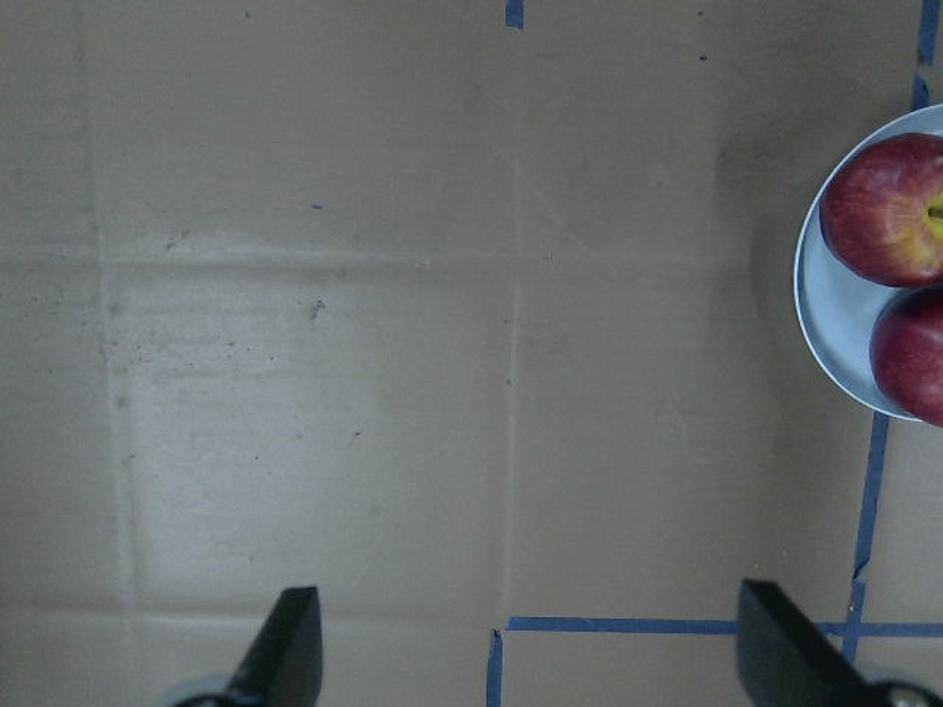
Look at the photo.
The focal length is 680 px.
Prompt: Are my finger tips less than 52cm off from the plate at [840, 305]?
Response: yes

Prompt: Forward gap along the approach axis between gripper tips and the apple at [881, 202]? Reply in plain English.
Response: 18.8cm forward.

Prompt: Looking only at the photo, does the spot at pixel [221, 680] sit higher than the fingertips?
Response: No.

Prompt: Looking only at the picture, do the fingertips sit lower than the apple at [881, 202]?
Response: Yes.

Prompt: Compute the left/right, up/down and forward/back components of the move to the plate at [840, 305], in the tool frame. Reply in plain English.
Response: You'd move 20.6cm right, 6.4cm up and 25.4cm forward.

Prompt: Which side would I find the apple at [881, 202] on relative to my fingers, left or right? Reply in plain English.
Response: Pretty sure it's right.

